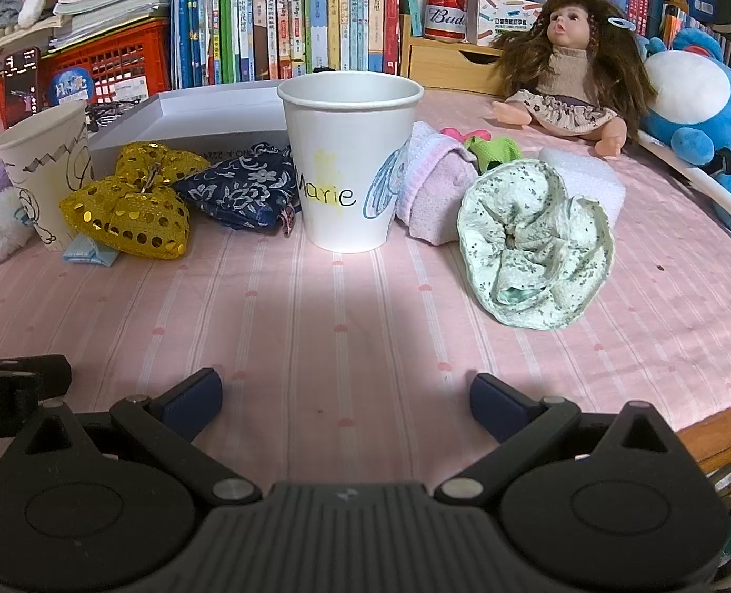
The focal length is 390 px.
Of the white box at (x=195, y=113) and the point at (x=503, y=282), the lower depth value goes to the point at (x=503, y=282).
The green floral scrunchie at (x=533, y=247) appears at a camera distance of 19cm.
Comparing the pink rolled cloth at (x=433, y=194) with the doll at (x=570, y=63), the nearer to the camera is the pink rolled cloth.
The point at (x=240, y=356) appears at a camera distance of 16cm.
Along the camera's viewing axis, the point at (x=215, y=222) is 24cm out.
